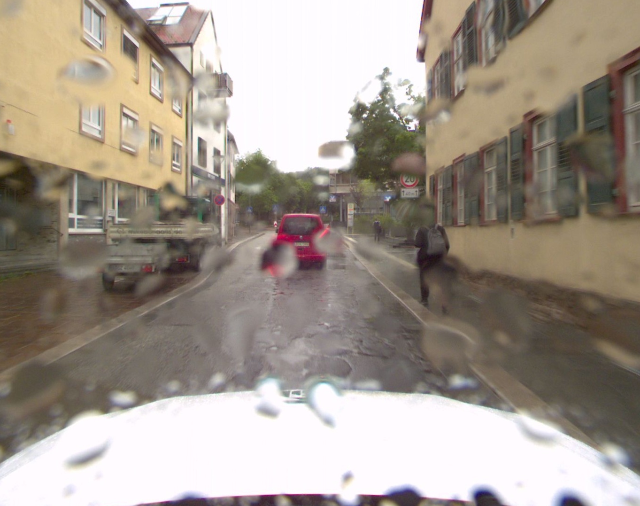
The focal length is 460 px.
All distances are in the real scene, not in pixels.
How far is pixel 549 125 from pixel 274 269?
31.0ft

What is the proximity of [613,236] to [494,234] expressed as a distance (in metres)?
3.52

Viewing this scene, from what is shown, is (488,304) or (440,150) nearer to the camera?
(488,304)

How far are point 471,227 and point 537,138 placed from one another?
10.3 feet

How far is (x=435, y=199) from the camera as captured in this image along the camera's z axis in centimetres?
1350

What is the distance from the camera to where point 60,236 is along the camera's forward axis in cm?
1435

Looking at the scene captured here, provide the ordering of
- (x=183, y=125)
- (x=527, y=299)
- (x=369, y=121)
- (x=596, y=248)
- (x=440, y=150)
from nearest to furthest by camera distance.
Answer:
(x=596, y=248), (x=527, y=299), (x=440, y=150), (x=369, y=121), (x=183, y=125)

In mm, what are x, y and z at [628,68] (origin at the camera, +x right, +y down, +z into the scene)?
(3337, -1992, 5017)

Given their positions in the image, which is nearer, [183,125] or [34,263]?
[34,263]

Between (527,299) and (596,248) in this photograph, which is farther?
(527,299)

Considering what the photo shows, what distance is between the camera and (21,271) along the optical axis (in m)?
12.4

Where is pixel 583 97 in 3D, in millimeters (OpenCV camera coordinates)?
(3125, -1850, 5511)

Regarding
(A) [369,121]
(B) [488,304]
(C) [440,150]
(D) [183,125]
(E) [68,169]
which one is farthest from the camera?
(D) [183,125]

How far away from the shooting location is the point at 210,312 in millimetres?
7697

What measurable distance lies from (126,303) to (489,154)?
794cm

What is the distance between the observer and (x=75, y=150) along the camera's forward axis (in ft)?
49.0

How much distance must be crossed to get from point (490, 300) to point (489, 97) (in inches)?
151

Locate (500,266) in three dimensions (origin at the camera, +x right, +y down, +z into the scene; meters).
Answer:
(3.25, 0.21, 8.58)

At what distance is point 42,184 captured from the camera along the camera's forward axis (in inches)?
559

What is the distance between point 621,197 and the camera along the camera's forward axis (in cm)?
520

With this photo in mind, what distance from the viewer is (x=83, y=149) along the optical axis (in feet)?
50.7

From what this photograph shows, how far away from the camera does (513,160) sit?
7642mm

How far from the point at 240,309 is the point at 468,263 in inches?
210
